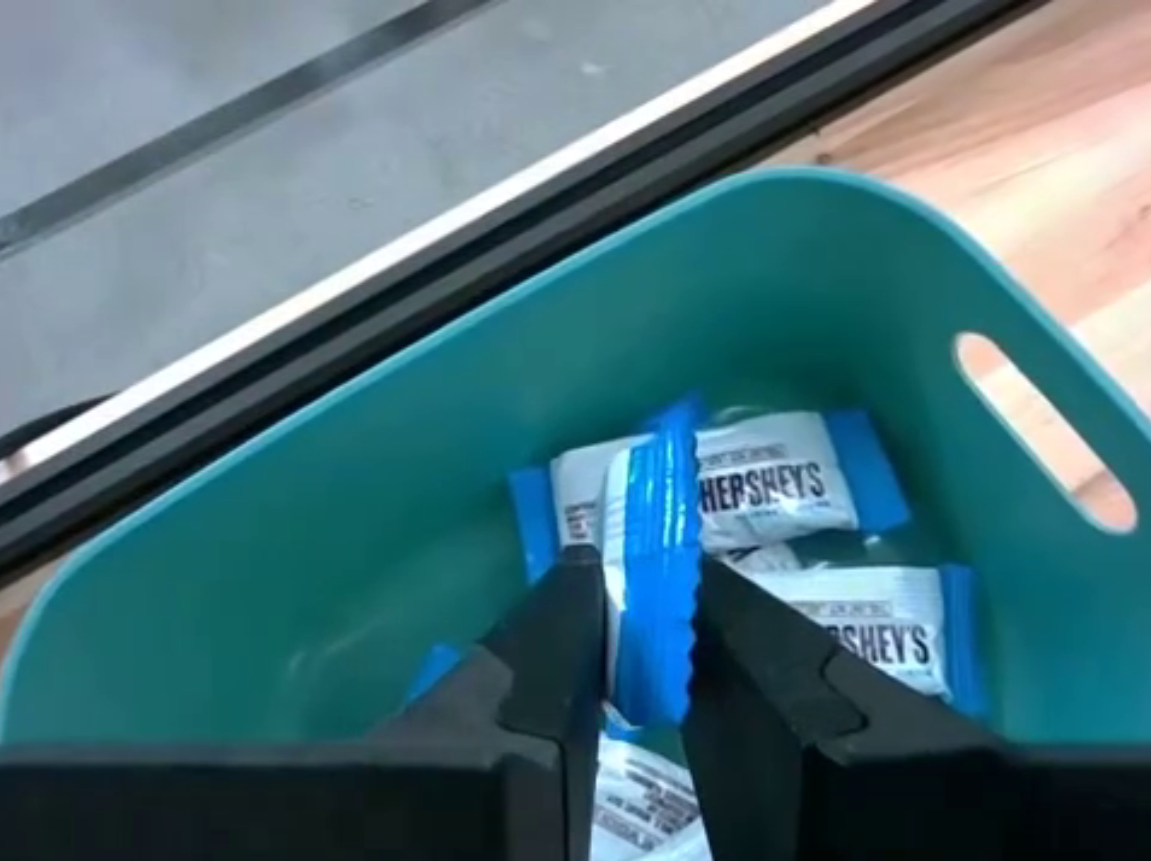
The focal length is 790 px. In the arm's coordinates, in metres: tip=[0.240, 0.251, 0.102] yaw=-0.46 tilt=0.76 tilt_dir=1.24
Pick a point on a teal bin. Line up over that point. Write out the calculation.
Teal bin: at (392, 435)
Where the gripper would land: (636, 577)
Error right in the picture ≈ -0.053 m
Error up in the picture ≈ 0.042 m
Picture right, in the arm's axes = (cos(yaw), sin(yaw)) = (cos(-0.46), sin(-0.46)) = (0.896, -0.444)
Picture up, in the arm's axes = (-sin(yaw), cos(yaw)) = (0.444, 0.896)
Move = error right × picture right + error up × picture up = -0.053 × (0.896, -0.444) + 0.042 × (0.444, 0.896) = (-0.029, 0.061) m
Goal = tip + move = (0.240, 0.251) + (-0.029, 0.061) = (0.211, 0.312) m
Distance to move = √((-0.029)² + 0.061²) = 0.068 m
Lined up before moving (within 0.02 m)? 0.068 ≥ 0.02, so no
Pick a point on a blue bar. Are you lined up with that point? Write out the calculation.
Blue bar: at (655, 567)
Where the gripper would land: (636, 577)
Error right in the picture ≈ 0.002 m
Error up in the picture ≈ -0.004 m
Picture right, in the arm's axes = (cos(yaw), sin(yaw)) = (cos(-0.46), sin(-0.46)) = (0.896, -0.444)
Picture up, in the arm's axes = (-sin(yaw), cos(yaw)) = (0.444, 0.896)
Move = error right × picture right + error up × picture up = 0.002 × (0.896, -0.444) + (-0.004) × (0.444, 0.896) = (0.000, -0.004) m
Goal = tip + move = (0.240, 0.251) + (0.000, -0.004) = (0.240, 0.247) m
Distance to move = √(0.000² + (-0.004)²) = 0.004 m
Lined up (within 0.02 m)? 0.004 < 0.02, so yes
